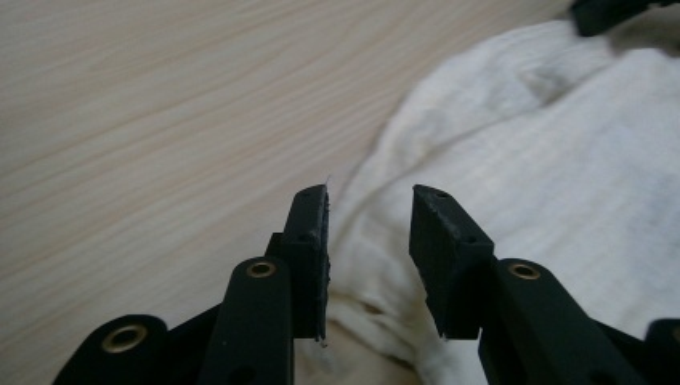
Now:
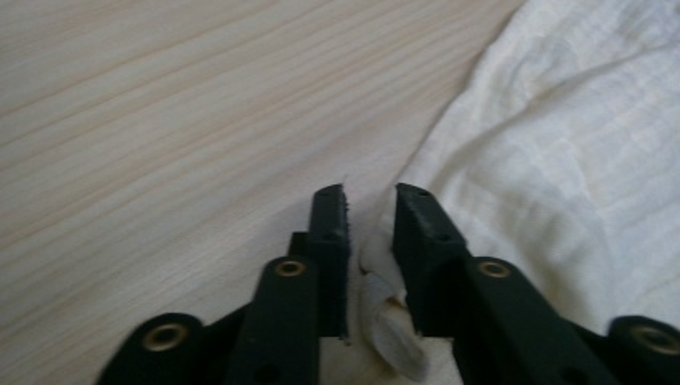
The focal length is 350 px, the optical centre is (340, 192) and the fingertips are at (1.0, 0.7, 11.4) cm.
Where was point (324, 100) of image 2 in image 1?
[277, 153]
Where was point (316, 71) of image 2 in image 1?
[272, 130]
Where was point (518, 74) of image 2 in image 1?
[411, 139]
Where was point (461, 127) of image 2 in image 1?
[368, 182]
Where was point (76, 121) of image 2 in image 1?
[81, 170]
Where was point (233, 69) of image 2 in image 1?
[210, 128]
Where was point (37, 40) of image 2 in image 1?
[51, 107]
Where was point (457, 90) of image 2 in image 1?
[366, 153]
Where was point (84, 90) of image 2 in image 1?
[88, 146]
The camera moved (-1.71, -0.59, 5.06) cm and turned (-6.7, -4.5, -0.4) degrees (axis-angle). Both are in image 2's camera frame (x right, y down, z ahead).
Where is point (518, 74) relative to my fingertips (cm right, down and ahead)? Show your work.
Match in image 1: (411, 139)
Lens distortion: small
With the camera's turn undone = (411, 139) rotated by (6.7, 4.5, 0.4) degrees = (443, 95)
Shift in x = 443 − 518 = -75 px
Pixels from centre = 443 − 340 = 103 px
Depth = (focal length × move right − pixels from centre × move ahead) ÷ shift = (350 × (-1.71) − 103 × 5.06) ÷ (-75) = (-598.5 − 521.18) ÷ (-75) = -1119.68 ÷ (-75) = 14.9 cm
Right of the camera = (x − centre x) × depth ÷ focal length = (518 − 340) × 14.9 ÷ 350 = 7.6 cm
Down from the camera = (y − centre y) × depth ÷ focal length = (74 − 192) × 14.9 ÷ 350 = -5.0 cm
Offset = (right, down, depth) − fingertips = (7.6, -5.0, 14.9) − (1.0, 0.7, 11.4) = (6.6, -5.7, 3.5) cm
Would closing now pinch that exact spot? no
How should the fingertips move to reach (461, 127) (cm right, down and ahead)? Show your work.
Match in image 1: (368, 182)
Lens distortion: small
With the camera's turn undone = (368, 182) rotated by (6.7, 4.5, 0.4) degrees = (397, 141)
Shift in x = 397 − 461 = -64 px
Pixels from centre = 397 − 340 = 57 px
Depth = (focal length × move right − pixels from centre × move ahead) ÷ shift = (350 × (-1.71) − 57 × 5.06) ÷ (-64) = (-598.5 − 288.42) ÷ (-64) = -886.92 ÷ (-64) = 13.9 cm
Right of the camera = (x − centre x) × depth ÷ focal length = (461 − 340) × 13.9 ÷ 350 = 4.8 cm
Down from the camera = (y − centre y) × depth ÷ focal length = (127 − 192) × 13.9 ÷ 350 = -2.6 cm
Offset = (right, down, depth) − fingertips = (4.8, -2.6, 13.9) − (1.0, 0.7, 11.4) = (3.8, -3.3, 2.5) cm
Would closing now pinch that exact spot? no
